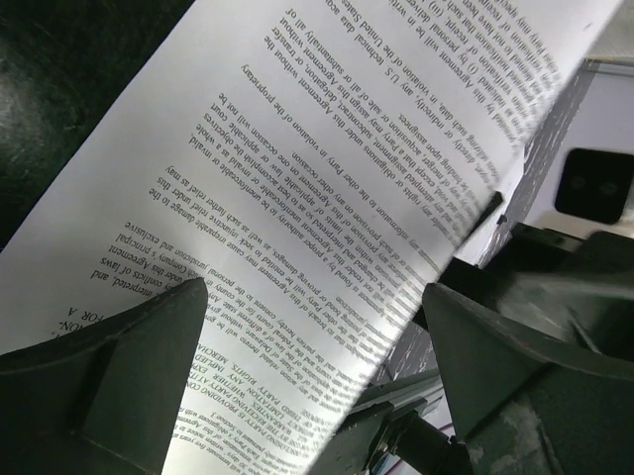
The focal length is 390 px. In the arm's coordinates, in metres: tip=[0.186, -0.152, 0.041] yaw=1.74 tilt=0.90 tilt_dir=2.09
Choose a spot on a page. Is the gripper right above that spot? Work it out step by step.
Page: pixel (302, 155)
Going straight down, the gripper lands at: (277, 270)
Gap right in the picture ≈ 0.017 m
Gap up in the picture ≈ 0.045 m
Picture right, in the arm's axes = (cos(yaw), sin(yaw)) = (cos(1.74), sin(1.74)) = (-0.168, 0.986)
Picture up, in the arm's axes = (-sin(yaw), cos(yaw)) = (-0.986, -0.168)
Move = gap right × picture right + gap up × picture up = 0.017 × (-0.168, 0.986) + 0.045 × (-0.986, -0.168) = (-0.047, 0.009) m
Goal = tip + move = (0.186, -0.152) + (-0.047, 0.009) = (0.139, -0.143) m
Distance to move = √((-0.047)² + 0.009²) = 0.048 m
Lined up (within 0.02 m)? 0.048 ≥ 0.02, so no
